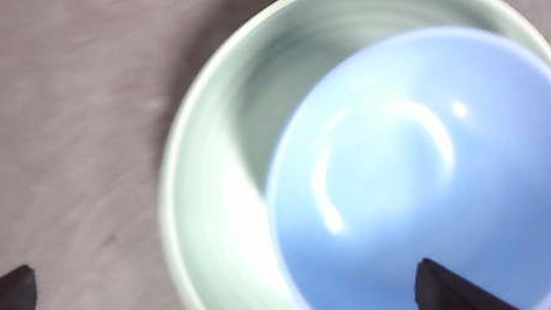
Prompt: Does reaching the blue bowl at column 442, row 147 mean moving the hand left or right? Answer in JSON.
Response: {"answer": "right"}

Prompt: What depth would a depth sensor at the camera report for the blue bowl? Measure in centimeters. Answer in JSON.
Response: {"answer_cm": 27}

